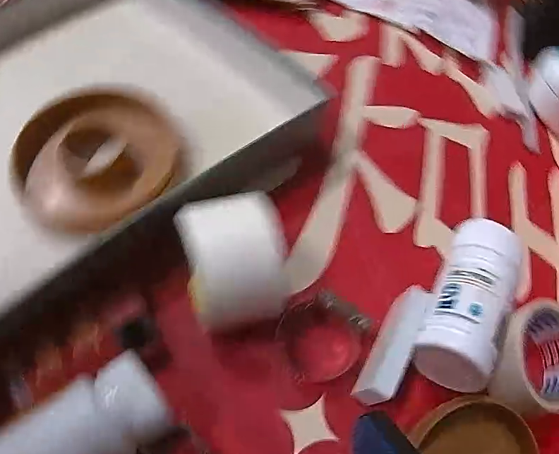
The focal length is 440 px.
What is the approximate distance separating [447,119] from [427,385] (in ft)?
0.554

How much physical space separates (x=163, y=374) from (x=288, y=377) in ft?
0.167

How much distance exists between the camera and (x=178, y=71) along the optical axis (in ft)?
0.797

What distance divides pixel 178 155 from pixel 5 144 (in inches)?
3.85

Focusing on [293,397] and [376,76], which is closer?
[293,397]

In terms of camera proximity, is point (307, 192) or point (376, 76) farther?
point (376, 76)

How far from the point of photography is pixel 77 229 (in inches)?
6.92

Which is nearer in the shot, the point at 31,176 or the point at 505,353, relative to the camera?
the point at 505,353

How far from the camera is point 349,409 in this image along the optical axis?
0.550 ft

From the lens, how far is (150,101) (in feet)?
0.673

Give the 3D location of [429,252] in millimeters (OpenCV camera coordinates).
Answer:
(77, 11, 212)

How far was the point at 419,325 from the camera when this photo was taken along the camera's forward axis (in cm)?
16.8

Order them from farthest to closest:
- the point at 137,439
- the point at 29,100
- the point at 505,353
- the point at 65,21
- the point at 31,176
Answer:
the point at 65,21
the point at 29,100
the point at 31,176
the point at 505,353
the point at 137,439

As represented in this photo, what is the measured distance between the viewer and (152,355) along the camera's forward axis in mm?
162

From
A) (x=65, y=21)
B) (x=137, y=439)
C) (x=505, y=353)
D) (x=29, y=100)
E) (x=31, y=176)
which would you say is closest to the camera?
(x=137, y=439)

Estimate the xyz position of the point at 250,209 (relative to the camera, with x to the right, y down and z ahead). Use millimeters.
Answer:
(-10, -6, 152)

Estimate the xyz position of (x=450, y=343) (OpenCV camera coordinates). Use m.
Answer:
(0.068, 0.042, 0.156)

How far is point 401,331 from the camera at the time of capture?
6.61 inches

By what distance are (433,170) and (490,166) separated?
0.049 metres

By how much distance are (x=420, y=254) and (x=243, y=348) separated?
0.330ft

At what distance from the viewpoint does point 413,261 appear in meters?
0.208

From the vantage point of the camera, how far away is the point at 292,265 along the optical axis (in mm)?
194

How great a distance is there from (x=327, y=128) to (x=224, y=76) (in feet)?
0.218
